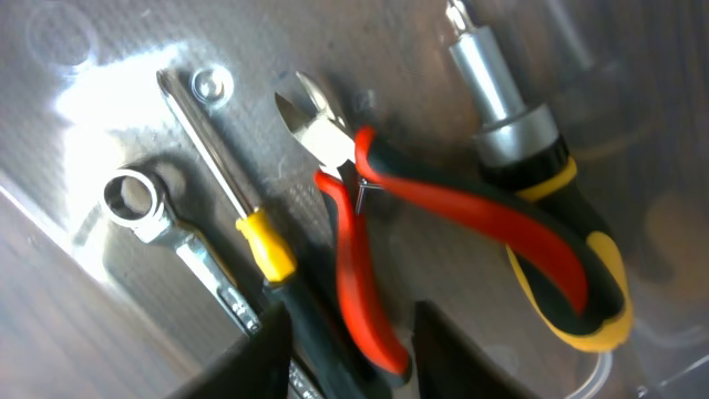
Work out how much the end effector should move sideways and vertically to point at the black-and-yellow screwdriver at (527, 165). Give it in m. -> 0.052 m right / 0.036 m up
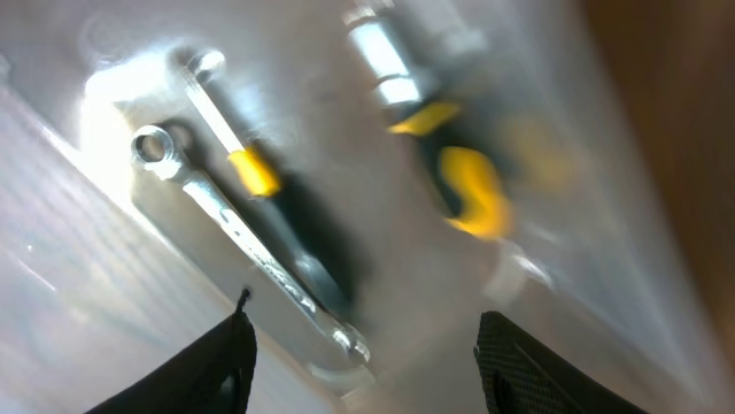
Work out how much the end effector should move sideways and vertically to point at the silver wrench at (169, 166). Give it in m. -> 0.093 m left / 0.015 m up
